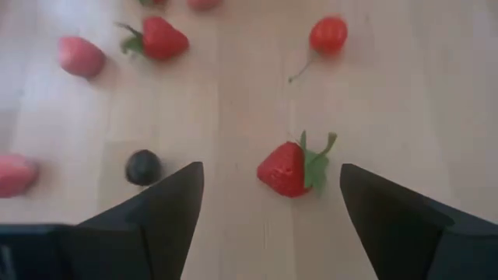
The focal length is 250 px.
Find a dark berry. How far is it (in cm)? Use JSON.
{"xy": [144, 166], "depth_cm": 16.5}
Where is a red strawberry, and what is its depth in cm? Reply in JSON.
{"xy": [292, 166], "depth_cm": 14.4}
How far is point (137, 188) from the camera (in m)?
0.182
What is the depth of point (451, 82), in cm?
16.0
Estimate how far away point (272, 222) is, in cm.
15.7
